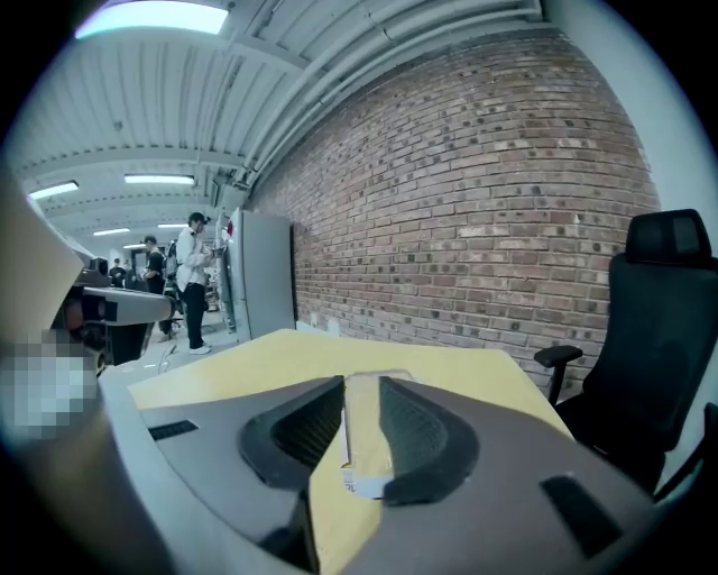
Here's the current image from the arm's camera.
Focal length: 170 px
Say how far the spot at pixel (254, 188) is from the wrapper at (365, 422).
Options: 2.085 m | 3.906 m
3.906 m
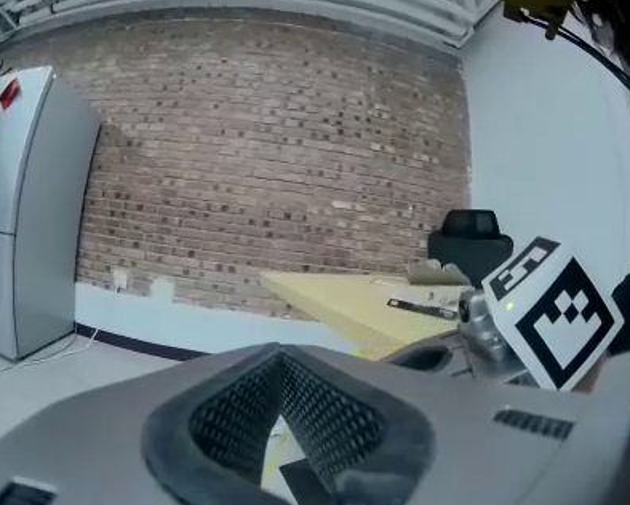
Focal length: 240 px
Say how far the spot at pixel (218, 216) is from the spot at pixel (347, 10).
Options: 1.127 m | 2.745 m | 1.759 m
1.759 m
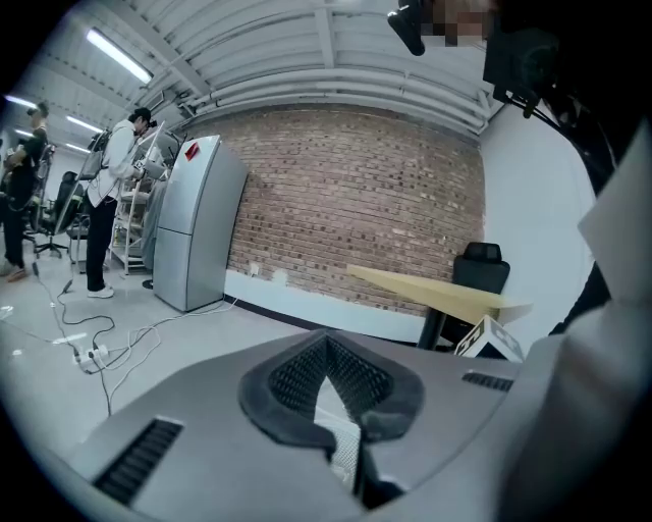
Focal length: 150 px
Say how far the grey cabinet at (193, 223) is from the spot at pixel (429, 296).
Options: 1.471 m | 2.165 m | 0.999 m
1.471 m
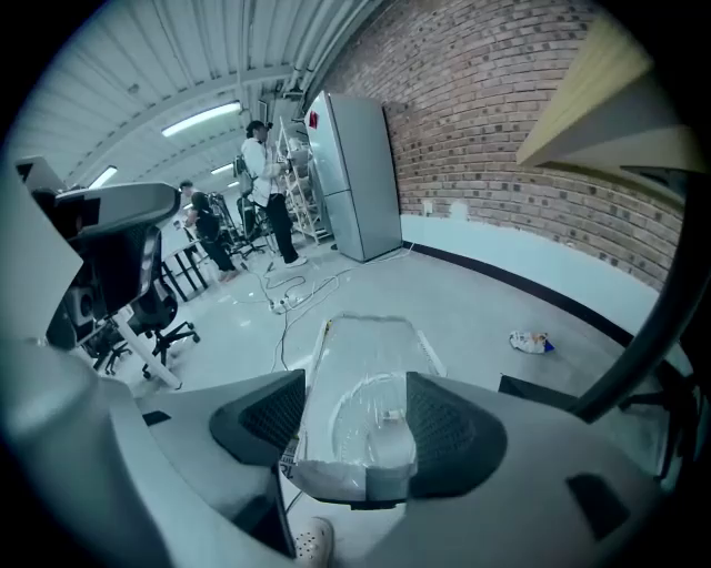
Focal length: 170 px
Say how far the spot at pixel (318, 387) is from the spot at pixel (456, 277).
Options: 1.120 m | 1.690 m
1.120 m
